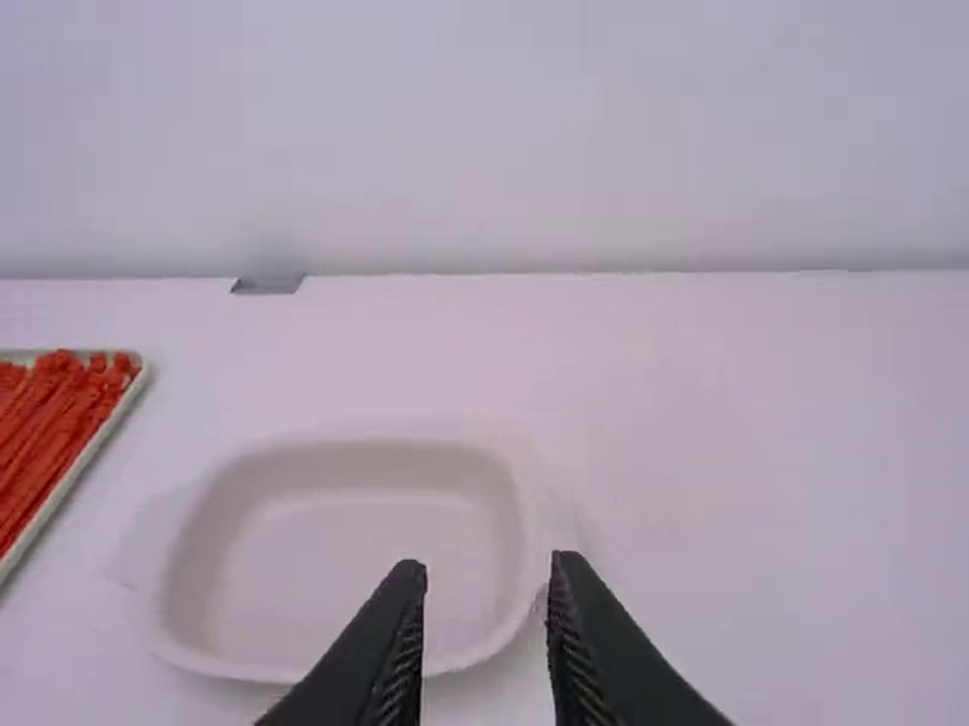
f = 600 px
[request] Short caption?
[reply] Gripper over an empty white dish
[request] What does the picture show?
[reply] Two black gripper fingers reach toward an empty white dish on a white surface, with a tray of red-orange sticks at the left.
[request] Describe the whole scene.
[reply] An empty white dish with rounded corners sits on a plain white surface, with two dark, ridged gripper fingers in front of it. At the left edge, a pale tray holding long red-orange pieces is partly in view. A plain pale wall fills the background, with a small grey item at its base.
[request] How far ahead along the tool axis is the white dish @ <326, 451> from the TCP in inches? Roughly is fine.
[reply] approx. 9 in
